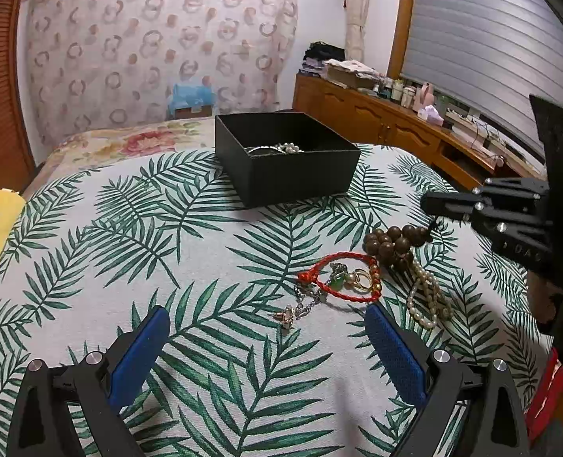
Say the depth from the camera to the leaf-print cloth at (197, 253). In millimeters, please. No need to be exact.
around 183 mm
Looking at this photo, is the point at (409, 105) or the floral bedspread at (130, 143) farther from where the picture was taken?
the point at (409, 105)
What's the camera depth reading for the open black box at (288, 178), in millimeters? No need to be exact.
around 225 mm
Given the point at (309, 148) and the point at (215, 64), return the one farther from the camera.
the point at (215, 64)
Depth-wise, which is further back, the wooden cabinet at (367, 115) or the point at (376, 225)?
the wooden cabinet at (367, 115)
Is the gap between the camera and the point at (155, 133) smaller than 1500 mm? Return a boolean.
true
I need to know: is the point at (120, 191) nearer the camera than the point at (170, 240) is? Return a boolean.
false
